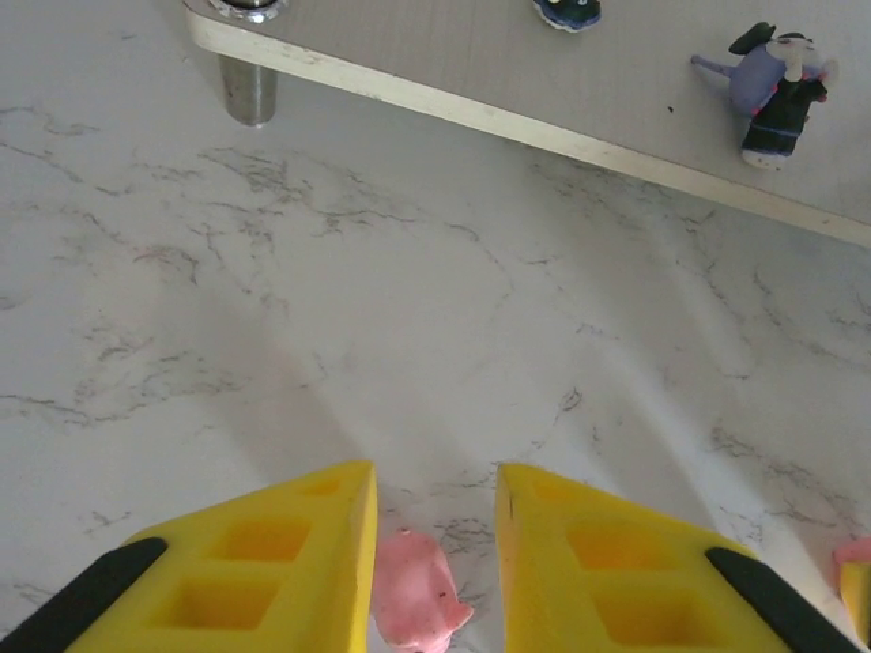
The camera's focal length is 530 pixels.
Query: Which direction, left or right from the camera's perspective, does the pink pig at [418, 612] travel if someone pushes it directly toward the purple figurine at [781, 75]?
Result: right
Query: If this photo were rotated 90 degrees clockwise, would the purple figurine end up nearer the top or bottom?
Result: bottom
